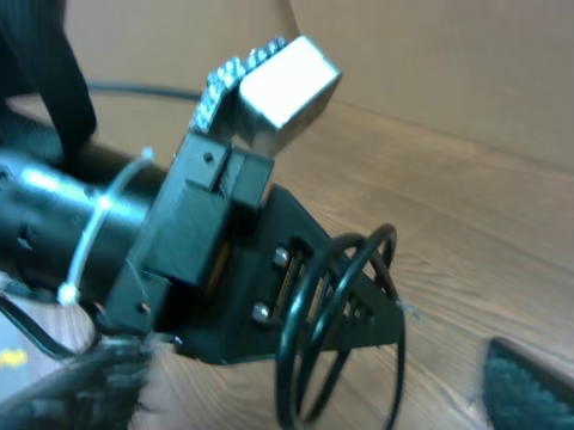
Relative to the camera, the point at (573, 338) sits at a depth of 40.4 centimetres.
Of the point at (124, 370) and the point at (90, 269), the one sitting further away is the point at (90, 269).
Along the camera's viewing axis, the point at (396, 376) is 43.1 centimetres out.
